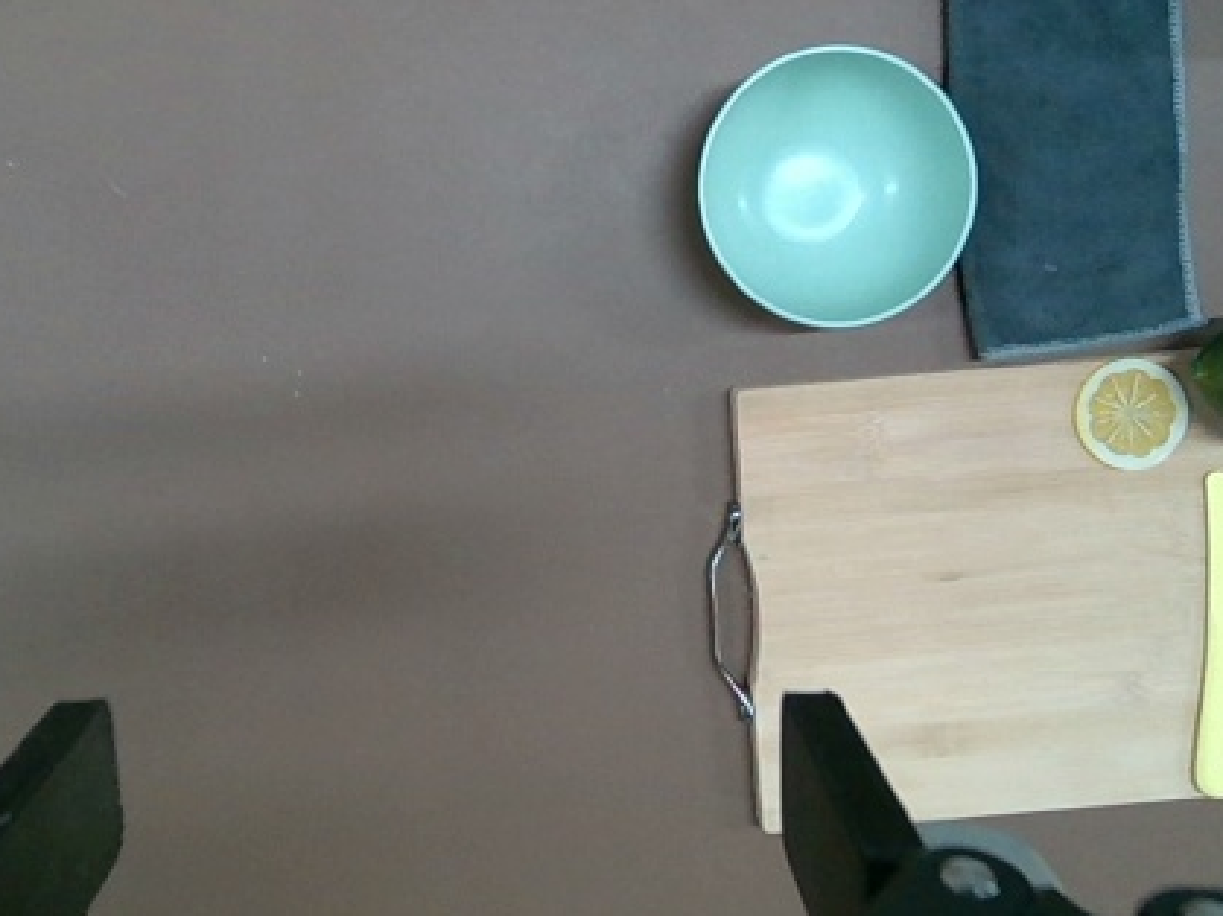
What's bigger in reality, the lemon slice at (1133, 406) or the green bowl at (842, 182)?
green bowl
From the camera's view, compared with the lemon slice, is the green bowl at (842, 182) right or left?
left
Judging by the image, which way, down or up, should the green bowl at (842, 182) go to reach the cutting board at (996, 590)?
down
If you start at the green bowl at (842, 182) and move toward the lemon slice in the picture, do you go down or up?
down
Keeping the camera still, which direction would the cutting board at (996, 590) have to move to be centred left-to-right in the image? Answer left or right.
left
